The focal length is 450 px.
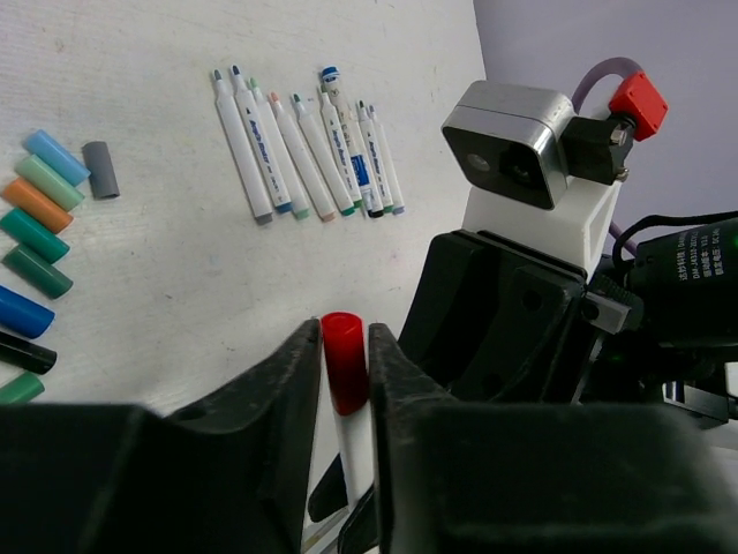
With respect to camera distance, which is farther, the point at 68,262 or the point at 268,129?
the point at 268,129

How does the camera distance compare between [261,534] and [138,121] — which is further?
[138,121]

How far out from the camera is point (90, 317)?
0.249 m

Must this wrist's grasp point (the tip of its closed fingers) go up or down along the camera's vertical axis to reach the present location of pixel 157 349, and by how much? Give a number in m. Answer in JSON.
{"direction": "down", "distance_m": 0.025}

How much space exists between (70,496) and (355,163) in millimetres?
410

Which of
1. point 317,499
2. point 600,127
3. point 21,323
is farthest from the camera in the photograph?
point 21,323

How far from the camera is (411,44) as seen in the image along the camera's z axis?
536 mm

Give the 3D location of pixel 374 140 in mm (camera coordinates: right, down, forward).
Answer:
(14, -140, 449)

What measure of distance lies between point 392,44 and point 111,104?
1.120ft

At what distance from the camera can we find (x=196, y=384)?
0.293 m

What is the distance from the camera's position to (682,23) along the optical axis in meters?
0.590

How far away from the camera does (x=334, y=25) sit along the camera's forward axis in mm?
431

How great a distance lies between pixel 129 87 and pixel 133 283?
0.397ft

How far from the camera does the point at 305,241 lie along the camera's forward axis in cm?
37.8

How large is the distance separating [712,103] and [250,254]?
63.7 cm

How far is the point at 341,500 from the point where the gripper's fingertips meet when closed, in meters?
0.069

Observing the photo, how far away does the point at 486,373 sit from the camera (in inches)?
6.51

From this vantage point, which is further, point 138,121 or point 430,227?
point 430,227

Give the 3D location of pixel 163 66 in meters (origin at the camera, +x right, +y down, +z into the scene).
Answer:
(-0.129, -0.140, 0.293)

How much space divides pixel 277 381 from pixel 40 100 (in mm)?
242

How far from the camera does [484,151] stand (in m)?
0.164

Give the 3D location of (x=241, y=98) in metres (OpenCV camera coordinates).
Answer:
(-0.087, -0.134, 0.332)

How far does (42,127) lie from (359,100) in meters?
0.285

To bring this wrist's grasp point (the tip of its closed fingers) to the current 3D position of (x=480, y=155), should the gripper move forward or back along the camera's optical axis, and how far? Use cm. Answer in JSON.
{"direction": "forward", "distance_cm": 1.9}

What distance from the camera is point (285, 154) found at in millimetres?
353

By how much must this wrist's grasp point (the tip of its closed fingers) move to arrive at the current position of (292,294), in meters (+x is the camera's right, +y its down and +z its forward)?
(-0.049, -0.006, 0.213)

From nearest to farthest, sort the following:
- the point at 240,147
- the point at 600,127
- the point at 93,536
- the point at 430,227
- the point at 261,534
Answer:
the point at 93,536, the point at 261,534, the point at 600,127, the point at 240,147, the point at 430,227
